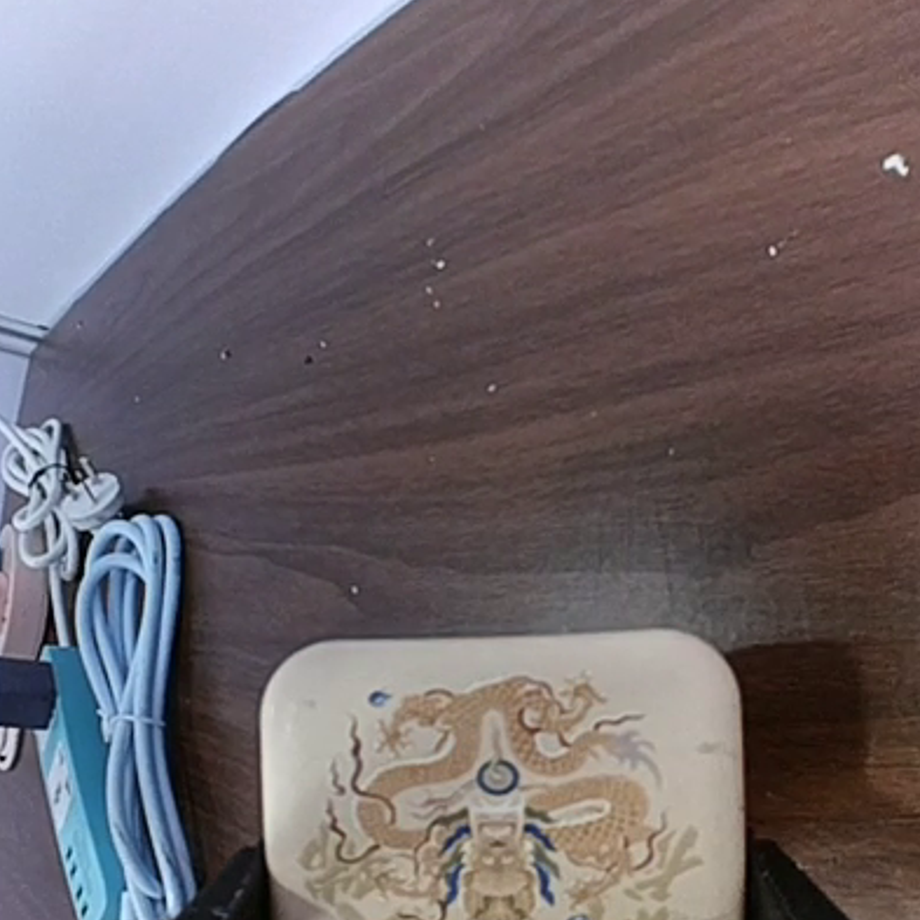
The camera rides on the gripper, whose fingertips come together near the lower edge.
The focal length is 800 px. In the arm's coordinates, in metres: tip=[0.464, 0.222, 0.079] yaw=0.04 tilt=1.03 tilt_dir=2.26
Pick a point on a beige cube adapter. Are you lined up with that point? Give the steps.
Beige cube adapter: pixel (509, 813)
Where the gripper would land if it went straight down: (504, 892)
Gap right in the image: about 0.011 m
Gap up in the image: about 0.013 m
Image right, in the arm's axes = (cos(yaw), sin(yaw)) = (cos(0.04), sin(0.04)) = (0.999, 0.040)
Image up, in the arm's axes = (-sin(yaw), cos(yaw)) = (-0.040, 0.999)
Move = gap right * image right + gap up * image up = 0.011 * (0.999, 0.040) + 0.013 * (-0.040, 0.999) = (0.010, 0.013) m
New position = tip + move = (0.464, 0.222) + (0.010, 0.013) = (0.474, 0.235) m
Distance to move = sqrt(0.010^2 + 0.013^2) = 0.016 m
Lined up (within 0.02 m)? 0.016 < 0.02, so yes
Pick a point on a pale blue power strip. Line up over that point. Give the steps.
Pale blue power strip: pixel (71, 747)
Where the gripper would land if it went straight down: (504, 892)
Gap right in the image: about -0.311 m
Gap up in the image: about 0.006 m
Image right, in the arm's axes = (cos(yaw), sin(yaw)) = (cos(0.04), sin(0.04)) = (0.999, 0.040)
Image up, in the arm's axes = (-sin(yaw), cos(yaw)) = (-0.040, 0.999)
Move = gap right * image right + gap up * image up = -0.311 * (0.999, 0.040) + 0.006 * (-0.040, 0.999) = (-0.311, -0.006) m
New position = tip + move = (0.464, 0.222) + (-0.311, -0.006) = (0.153, 0.216) m
Distance to move = sqrt((-0.311)^2 + (-0.006)^2) = 0.311 m
Lined up before moving (within 0.02 m)? 0.311 >= 0.02, so no
